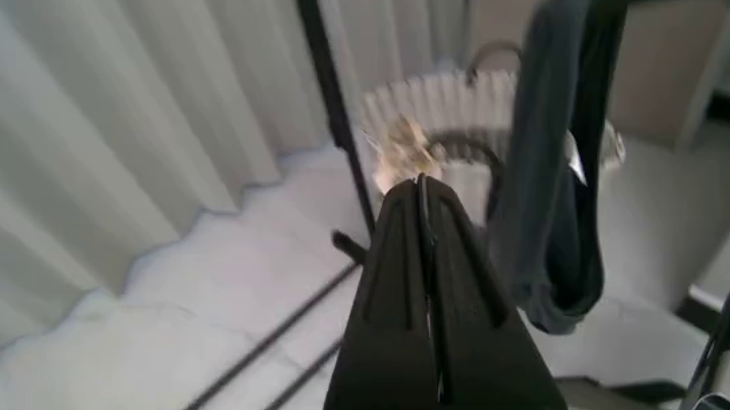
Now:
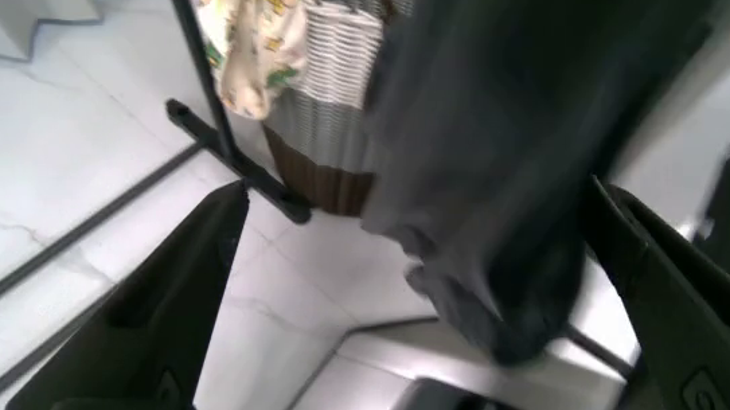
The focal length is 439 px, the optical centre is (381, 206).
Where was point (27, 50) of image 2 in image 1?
[239, 206]
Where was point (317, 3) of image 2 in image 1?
[447, 161]
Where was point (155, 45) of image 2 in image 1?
[319, 192]
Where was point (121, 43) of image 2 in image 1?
[297, 194]
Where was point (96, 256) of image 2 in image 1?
[291, 349]
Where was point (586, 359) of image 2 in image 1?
out of view
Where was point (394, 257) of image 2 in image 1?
hidden
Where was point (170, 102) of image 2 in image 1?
[334, 233]
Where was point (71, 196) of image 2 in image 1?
[271, 306]
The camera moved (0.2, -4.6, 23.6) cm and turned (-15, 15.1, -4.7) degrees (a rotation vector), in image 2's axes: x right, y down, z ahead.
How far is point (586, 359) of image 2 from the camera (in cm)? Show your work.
Same point in image 1: out of view, so can't triangulate
Estimated depth ≈ 57.3 cm
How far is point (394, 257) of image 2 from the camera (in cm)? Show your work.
Same point in image 1: hidden, so can't triangulate
Estimated depth ≈ 84.8 cm
